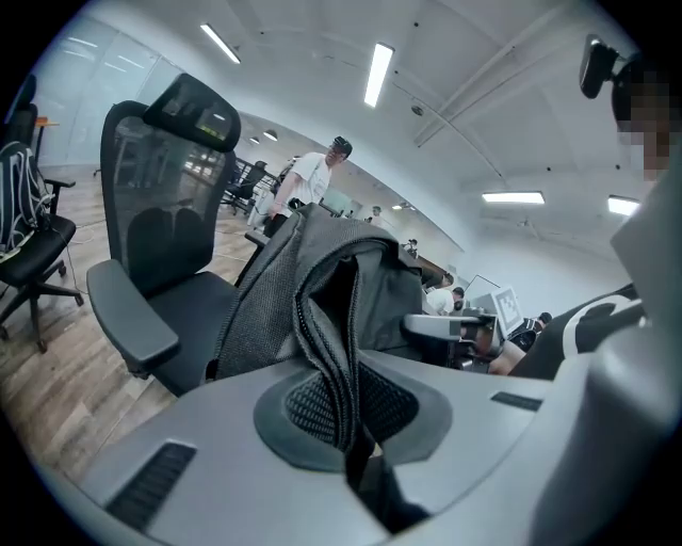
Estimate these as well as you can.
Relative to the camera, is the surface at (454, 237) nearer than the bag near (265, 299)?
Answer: no
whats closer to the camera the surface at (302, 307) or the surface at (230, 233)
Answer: the surface at (302, 307)
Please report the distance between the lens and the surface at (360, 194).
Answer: 13.6 feet
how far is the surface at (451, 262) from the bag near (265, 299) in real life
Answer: 16.5 feet
